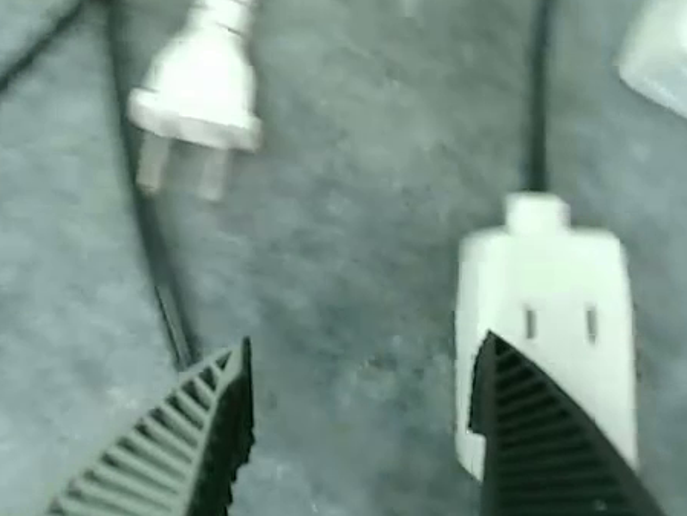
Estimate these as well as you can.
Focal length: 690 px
Of the two, the loose plug at pixel (196,84) and the spot at pixel (472,502), the one nearest the camera is the loose plug at pixel (196,84).
The distance from the loose plug at pixel (196,84) to the spot at pixel (104,299) is 1.8 inches.
Measured point to point, the spot at pixel (341,78) and the spot at pixel (363,153) are 0.6 inches apart.
Relative to the camera, the spot at pixel (104,299) sits at a depth of 5.2 inches.
